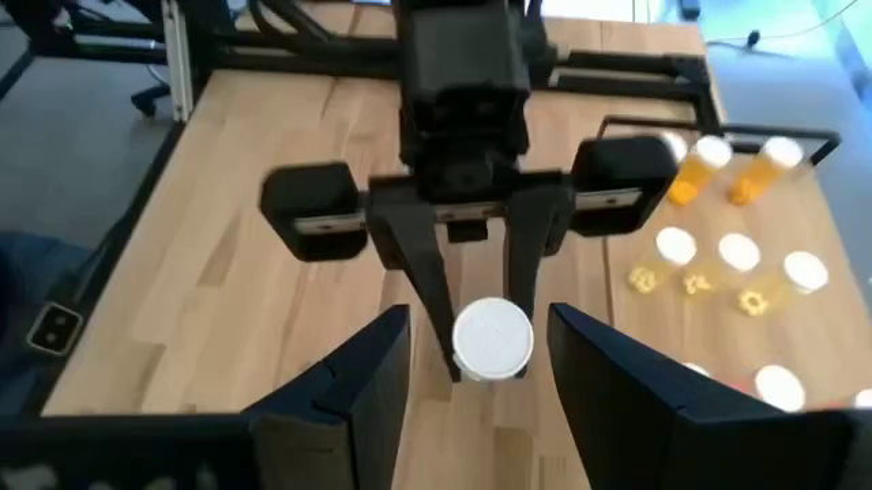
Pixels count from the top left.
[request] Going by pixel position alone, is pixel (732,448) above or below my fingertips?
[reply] Below.
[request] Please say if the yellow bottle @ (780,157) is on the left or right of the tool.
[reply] Right.
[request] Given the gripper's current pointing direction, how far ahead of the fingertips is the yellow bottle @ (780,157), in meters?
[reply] About 0.241 m.
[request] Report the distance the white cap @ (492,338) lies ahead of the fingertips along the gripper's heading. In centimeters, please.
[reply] About 2.9 cm.
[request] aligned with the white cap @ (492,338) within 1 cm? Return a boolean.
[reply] False
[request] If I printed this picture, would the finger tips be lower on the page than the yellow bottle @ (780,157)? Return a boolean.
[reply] True.
